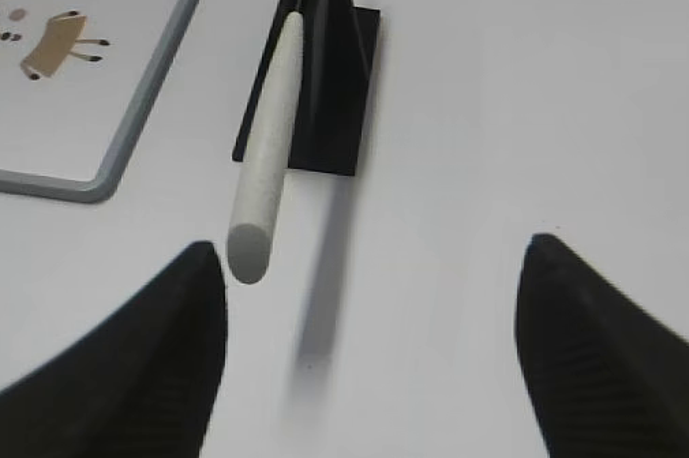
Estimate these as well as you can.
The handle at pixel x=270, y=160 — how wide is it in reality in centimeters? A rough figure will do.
2 centimetres
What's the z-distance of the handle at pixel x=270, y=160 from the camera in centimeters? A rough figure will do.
28 centimetres
